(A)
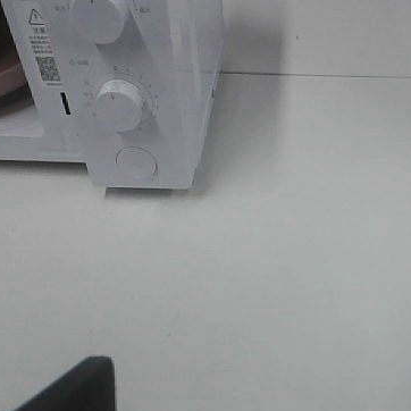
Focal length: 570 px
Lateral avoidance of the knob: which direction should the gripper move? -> right
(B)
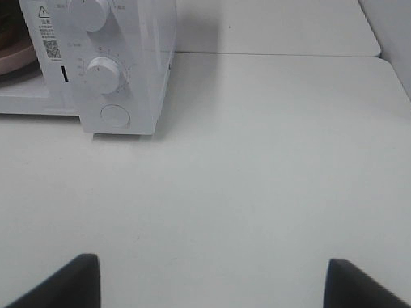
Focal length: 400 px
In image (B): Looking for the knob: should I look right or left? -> left
